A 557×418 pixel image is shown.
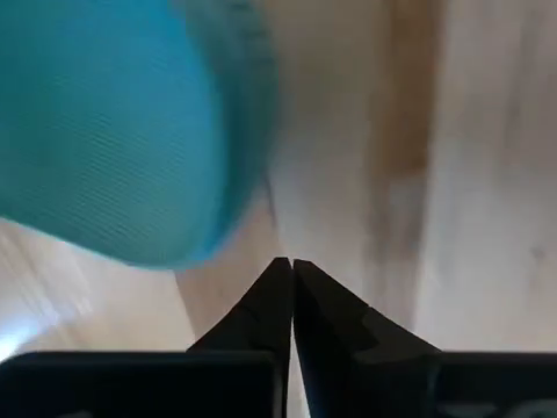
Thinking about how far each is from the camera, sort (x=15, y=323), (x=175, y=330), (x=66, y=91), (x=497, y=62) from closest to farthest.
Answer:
(x=497, y=62)
(x=66, y=91)
(x=175, y=330)
(x=15, y=323)

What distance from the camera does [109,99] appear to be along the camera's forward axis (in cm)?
10.5

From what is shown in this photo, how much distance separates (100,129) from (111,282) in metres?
0.069

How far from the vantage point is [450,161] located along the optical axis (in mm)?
98

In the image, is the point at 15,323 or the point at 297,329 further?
the point at 15,323

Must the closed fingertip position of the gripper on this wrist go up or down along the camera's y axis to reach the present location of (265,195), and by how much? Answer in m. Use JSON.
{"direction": "up", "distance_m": 0.024}

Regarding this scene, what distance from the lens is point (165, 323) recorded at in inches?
6.17

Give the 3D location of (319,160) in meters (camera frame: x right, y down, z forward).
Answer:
(0.011, -0.013, 0.105)

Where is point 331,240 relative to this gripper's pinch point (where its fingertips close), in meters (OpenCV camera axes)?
(0.011, -0.010, 0.008)

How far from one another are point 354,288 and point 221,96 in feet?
0.243

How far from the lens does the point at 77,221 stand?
0.131 metres

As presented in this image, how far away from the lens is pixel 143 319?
0.159 metres

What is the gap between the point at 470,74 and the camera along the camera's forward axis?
8.7 centimetres

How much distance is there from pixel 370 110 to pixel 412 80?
12mm

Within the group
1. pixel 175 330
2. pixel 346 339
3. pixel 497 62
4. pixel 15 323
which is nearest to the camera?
pixel 346 339

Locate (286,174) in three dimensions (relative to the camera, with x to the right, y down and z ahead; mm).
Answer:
(2, -10, 109)

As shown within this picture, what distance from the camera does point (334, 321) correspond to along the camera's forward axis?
6.9 cm

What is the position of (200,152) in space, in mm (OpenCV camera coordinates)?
(-23, -16, 108)

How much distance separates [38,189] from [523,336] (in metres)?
0.169

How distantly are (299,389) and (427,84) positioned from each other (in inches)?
5.17

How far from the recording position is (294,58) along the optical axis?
9.2 centimetres

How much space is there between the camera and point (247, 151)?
107 millimetres

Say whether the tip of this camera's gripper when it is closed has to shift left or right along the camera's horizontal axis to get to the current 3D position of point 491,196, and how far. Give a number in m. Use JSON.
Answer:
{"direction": "right", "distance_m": 0.050}

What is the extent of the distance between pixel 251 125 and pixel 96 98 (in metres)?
0.046

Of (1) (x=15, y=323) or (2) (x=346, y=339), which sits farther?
(1) (x=15, y=323)

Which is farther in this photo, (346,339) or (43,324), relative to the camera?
(43,324)

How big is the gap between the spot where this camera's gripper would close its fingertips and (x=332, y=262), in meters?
0.017
